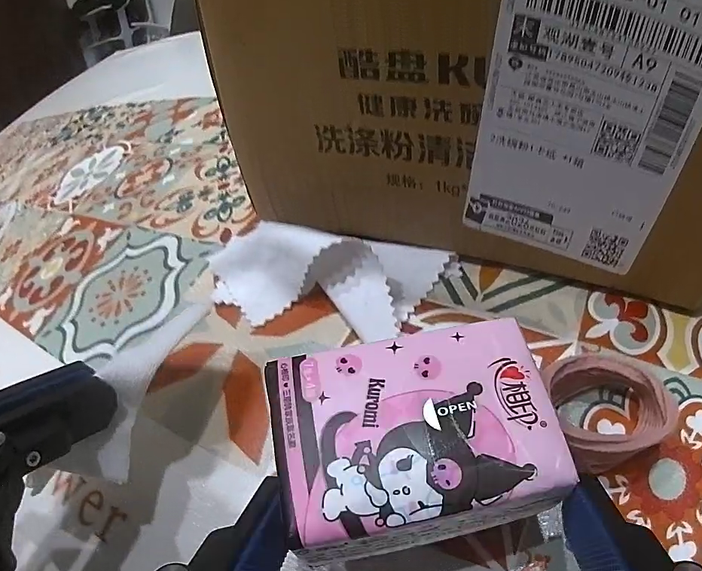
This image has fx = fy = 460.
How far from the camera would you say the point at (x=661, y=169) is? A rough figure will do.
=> 14cm or so.
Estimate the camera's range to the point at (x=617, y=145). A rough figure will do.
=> Somewhere near 14cm.
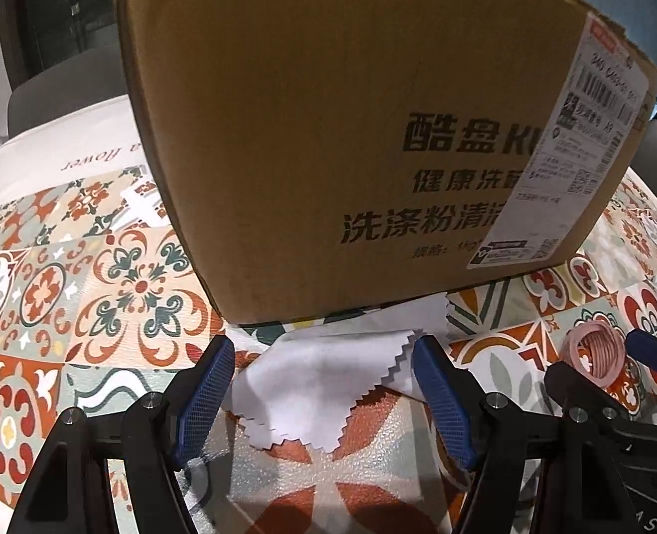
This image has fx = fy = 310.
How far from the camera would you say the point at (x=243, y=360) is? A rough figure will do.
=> 13cm or so.
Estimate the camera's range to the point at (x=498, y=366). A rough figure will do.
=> Somewhere near 13cm.
